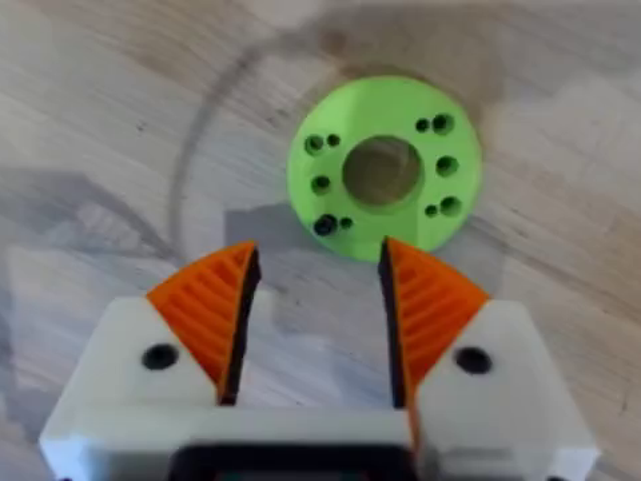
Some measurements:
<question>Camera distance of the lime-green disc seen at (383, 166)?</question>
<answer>about 0.244 m</answer>
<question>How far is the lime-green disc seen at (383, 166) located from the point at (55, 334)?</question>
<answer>about 0.216 m</answer>
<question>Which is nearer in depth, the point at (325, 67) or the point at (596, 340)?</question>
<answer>the point at (325, 67)</answer>
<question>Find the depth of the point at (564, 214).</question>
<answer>about 0.251 m</answer>
